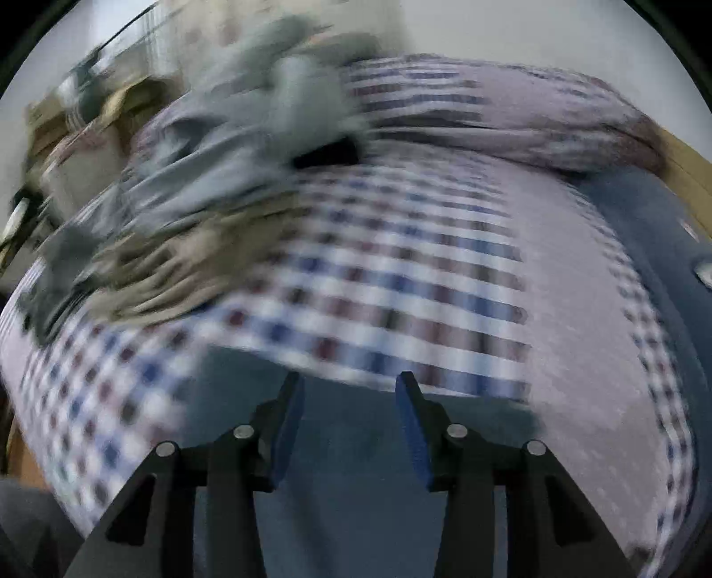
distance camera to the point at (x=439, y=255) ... 12.6 inches
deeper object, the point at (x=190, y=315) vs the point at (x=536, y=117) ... the point at (x=536, y=117)
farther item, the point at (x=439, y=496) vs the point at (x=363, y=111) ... the point at (x=363, y=111)
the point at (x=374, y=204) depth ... 15.0 inches
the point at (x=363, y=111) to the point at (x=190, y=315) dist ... 23.6 inches
